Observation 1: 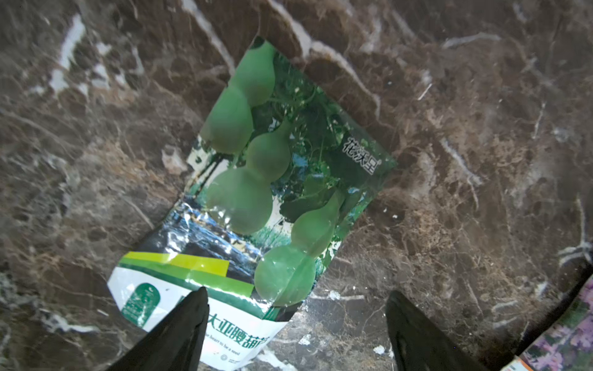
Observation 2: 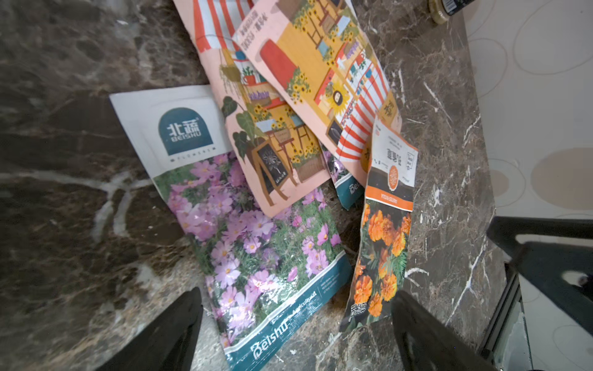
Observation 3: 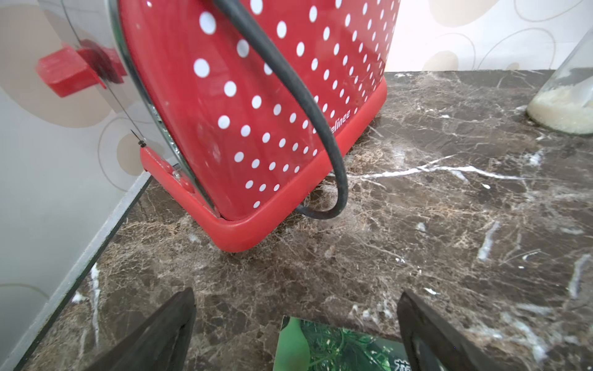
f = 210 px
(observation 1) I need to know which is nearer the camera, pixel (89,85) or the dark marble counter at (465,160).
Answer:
The closer one is pixel (89,85).
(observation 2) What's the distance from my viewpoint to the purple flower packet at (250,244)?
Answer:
Close to 0.136 metres.
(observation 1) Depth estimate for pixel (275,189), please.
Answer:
It's 0.129 metres away.
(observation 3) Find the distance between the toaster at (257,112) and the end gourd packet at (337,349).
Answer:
Looks like 0.146 metres.
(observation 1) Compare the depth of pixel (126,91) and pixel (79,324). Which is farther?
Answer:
The more distant is pixel (79,324).
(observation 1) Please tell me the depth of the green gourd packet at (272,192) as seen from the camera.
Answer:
Looks like 0.129 metres.
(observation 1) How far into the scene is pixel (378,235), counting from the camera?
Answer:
0.149 metres from the camera.
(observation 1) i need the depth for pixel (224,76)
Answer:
0.118 metres.
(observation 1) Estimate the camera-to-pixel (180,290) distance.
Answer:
It's 0.129 metres away.
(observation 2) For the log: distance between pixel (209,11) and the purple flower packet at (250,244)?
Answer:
Estimated: 0.135 metres.
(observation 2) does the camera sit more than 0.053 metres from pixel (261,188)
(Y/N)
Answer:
Y
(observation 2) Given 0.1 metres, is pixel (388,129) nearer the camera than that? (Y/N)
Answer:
N
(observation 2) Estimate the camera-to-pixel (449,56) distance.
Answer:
About 0.316 metres.
